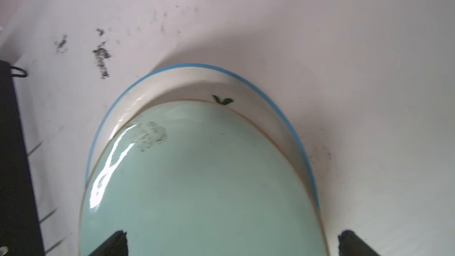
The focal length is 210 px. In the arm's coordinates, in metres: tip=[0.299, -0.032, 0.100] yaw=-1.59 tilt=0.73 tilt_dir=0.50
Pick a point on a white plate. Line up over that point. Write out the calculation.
White plate: pixel (194, 81)
Where the gripper would land: (264, 211)
Offset right in the image ≈ -0.057 m
Offset up in the image ≈ 0.091 m
Image right, in the arm's axes = (cos(yaw), sin(yaw)) = (cos(-1.59), sin(-1.59)) = (-0.019, -1.000)
Image up, in the arm's axes = (-sin(yaw), cos(yaw)) = (1.000, -0.019)
Move = offset right * image right + offset up * image up = -0.057 * (-0.019, -1.000) + 0.091 * (1.000, -0.019) = (0.092, 0.055) m
Target = tip + move = (0.299, -0.032) + (0.092, 0.055) = (0.391, 0.023) m
Distance to move = sqrt(0.092^2 + 0.055^2) = 0.107 m
Lined up before moving (within 0.02 m)? 0.107 >= 0.02, so no
